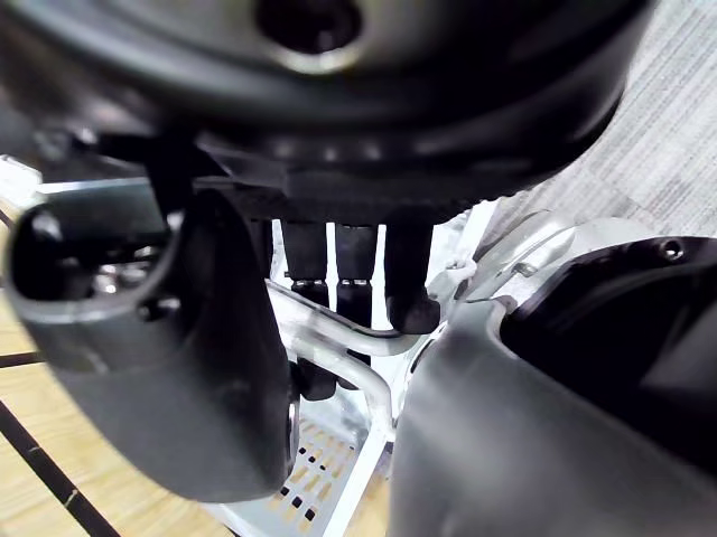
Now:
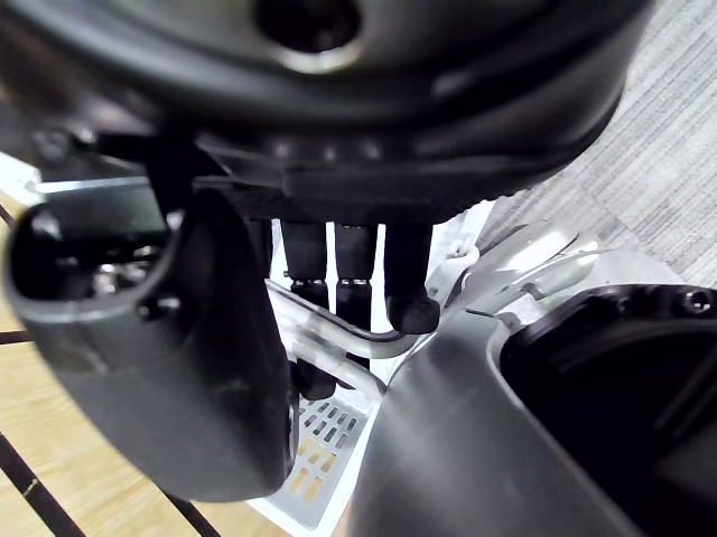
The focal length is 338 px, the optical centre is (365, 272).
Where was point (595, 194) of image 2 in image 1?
[603, 176]
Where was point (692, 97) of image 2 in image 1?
[692, 72]
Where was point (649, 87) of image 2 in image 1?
[646, 67]
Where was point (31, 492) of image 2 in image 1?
[72, 502]
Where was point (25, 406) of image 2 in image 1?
[60, 419]
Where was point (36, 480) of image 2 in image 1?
[76, 490]
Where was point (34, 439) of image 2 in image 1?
[71, 450]
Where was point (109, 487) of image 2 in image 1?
[147, 495]
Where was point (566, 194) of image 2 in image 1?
[574, 179]
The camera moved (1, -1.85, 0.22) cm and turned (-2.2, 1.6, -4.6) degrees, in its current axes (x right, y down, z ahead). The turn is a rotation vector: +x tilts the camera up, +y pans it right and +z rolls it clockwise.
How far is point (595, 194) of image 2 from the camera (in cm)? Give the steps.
Match in image 1: (603, 176)
Lens distortion: small
With the camera's turn undone = (603, 176) rotated by (2.2, -1.6, 4.6) degrees = (599, 183)
Shift in y = 183 - 194 = -11 px
Pixels from centre = 183 - 272 = -89 px
Depth = (focal length × move down - pixels from centre × move ahead) / shift = (338 × (-1.85) - (-89) × 0.22) / (-11) = (-625.3 - (-19.58)) / (-11) = -605.72 / (-11) = 55.1 cm
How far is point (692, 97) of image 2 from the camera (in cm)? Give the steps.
Match in image 1: (692, 72)
Lens distortion: too large to triangulate
Depth by eye ≈ 50.2 cm
